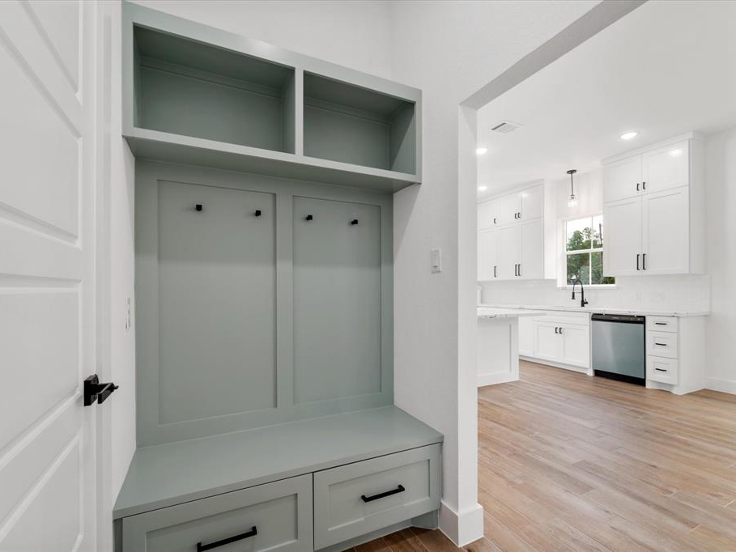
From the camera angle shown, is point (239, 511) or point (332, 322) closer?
point (239, 511)

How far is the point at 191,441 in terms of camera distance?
175 cm

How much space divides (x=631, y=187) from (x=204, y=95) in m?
5.24

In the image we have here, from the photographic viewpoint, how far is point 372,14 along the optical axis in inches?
90.7

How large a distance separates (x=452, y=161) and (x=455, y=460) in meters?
1.48

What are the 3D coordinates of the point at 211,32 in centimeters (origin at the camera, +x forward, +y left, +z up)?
(157, 69, 107)

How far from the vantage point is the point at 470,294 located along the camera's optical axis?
1.81m

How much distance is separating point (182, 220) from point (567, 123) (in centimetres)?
395

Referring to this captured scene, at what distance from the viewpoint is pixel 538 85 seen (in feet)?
10.3

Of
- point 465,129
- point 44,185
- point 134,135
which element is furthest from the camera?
point 465,129

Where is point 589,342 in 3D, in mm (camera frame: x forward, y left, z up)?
(5136, -3085, -935)

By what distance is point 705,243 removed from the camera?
4.44m

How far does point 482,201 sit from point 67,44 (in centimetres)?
698

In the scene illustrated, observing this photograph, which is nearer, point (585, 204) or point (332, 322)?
point (332, 322)

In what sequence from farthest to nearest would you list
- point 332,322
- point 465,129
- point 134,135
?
point 332,322
point 465,129
point 134,135

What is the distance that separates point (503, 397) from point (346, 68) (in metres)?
3.59

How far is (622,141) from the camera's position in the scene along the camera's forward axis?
4.47 metres

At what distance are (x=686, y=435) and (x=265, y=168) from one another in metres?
3.90

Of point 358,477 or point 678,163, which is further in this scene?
point 678,163

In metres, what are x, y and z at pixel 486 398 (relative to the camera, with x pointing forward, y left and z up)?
(3.93, -1.27, -1.32)

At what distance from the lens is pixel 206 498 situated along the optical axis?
1349 millimetres

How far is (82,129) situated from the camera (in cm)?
102

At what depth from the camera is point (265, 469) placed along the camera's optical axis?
149cm
